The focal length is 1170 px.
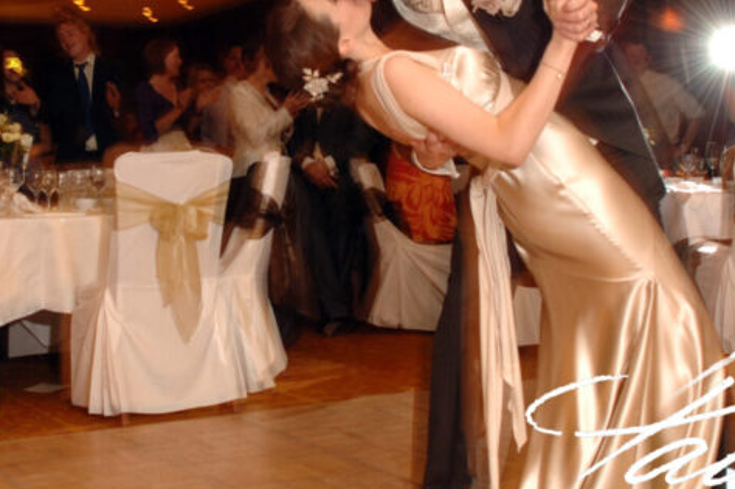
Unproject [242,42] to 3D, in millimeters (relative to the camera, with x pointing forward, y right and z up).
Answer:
(15697, -1692, 2740)

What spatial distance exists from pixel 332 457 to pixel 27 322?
2.48m

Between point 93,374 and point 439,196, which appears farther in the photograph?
point 439,196

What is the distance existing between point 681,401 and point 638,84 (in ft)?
2.62

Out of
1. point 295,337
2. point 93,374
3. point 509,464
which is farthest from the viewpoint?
point 295,337

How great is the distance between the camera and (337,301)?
22.3 feet

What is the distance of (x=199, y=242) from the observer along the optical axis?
181 inches

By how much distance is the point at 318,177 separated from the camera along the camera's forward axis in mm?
6508

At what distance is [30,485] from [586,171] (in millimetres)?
1944

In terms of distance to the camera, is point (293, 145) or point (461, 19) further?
point (293, 145)

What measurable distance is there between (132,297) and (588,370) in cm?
232

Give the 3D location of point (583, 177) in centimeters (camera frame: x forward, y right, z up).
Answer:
(255, 46, 14)

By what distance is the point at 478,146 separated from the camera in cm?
239

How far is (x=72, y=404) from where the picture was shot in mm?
4752

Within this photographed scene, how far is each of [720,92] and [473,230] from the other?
21.1 feet

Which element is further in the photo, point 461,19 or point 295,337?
point 295,337

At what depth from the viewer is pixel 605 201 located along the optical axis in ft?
8.39

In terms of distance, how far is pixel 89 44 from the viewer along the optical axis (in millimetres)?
6474

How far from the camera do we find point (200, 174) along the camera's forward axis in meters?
4.50

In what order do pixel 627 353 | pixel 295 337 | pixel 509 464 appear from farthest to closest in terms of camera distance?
pixel 295 337
pixel 509 464
pixel 627 353

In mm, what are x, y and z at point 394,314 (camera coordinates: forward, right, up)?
(6796, 148, -396)

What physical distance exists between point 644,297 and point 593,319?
0.42 ft

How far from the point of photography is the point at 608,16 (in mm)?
2361
